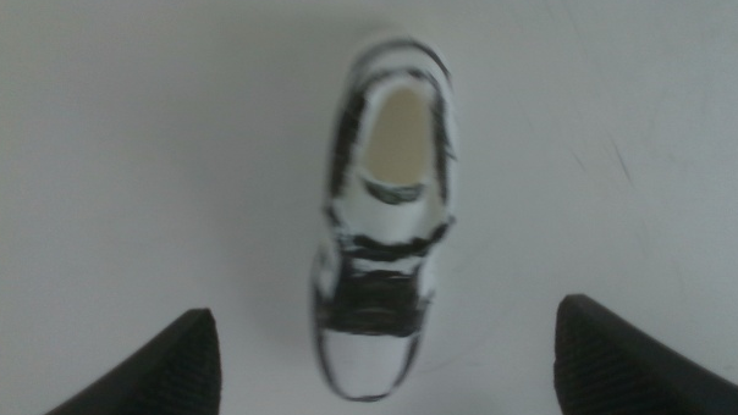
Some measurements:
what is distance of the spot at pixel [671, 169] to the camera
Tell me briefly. The distance between the lens and the spot at pixel [671, 169] is 24.9 centimeters.
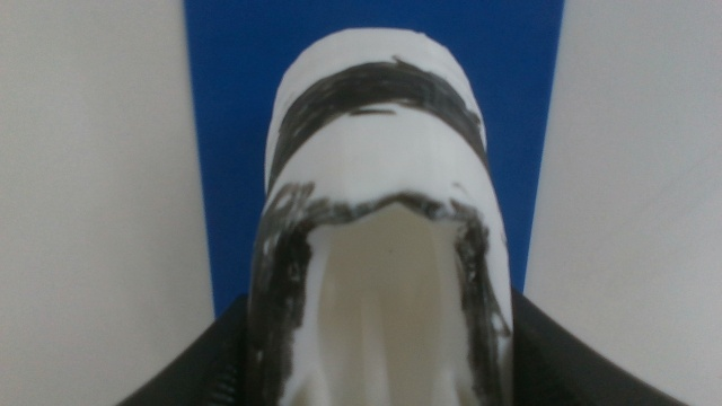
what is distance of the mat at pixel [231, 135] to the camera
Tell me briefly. The distance between the lens and the mat at pixel [231, 135] is 16.3 centimeters.
